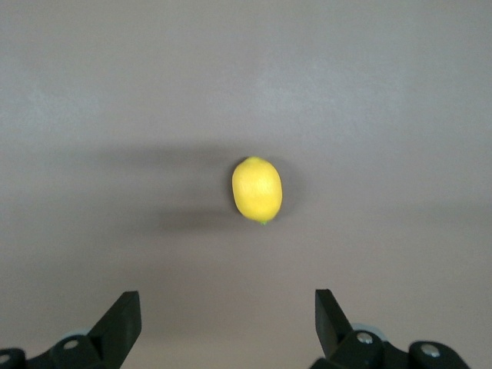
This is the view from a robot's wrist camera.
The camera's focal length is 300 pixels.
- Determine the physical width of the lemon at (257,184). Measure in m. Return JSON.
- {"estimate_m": 0.058}
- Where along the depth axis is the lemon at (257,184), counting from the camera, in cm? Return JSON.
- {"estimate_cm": 34.1}
